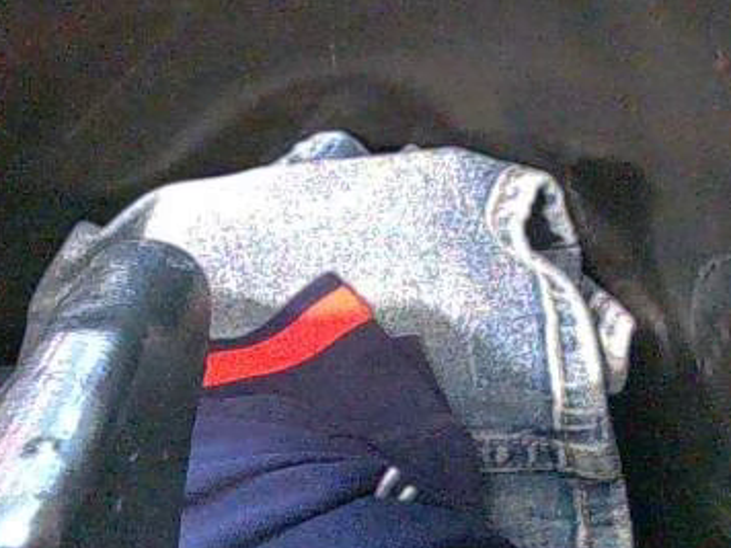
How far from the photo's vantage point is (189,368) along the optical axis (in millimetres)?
88

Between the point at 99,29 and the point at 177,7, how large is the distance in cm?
2.4

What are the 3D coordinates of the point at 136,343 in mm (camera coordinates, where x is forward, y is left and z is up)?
(74, 20, -6)

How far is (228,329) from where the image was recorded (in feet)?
0.836

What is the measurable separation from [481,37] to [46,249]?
0.542 feet

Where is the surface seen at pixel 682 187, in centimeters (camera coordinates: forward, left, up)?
(19.4, -7.4, 2.0)

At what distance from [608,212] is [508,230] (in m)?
0.029

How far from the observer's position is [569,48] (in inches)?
7.57

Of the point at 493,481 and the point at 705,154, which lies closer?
the point at 705,154

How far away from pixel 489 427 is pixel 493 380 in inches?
0.54

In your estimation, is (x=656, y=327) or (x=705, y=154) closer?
(x=705, y=154)

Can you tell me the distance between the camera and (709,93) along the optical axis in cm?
15.9

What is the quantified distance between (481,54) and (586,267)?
7.7cm

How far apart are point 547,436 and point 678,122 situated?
10.3 centimetres

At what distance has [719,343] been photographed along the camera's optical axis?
0.328ft

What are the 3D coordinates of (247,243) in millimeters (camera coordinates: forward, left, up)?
(254, 36, 10)

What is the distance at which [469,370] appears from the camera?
24.1 cm

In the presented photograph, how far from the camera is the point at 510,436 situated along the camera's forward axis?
243 millimetres

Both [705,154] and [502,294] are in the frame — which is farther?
[502,294]

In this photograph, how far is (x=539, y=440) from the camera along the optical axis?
24.3 cm

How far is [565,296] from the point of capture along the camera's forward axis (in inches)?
9.47
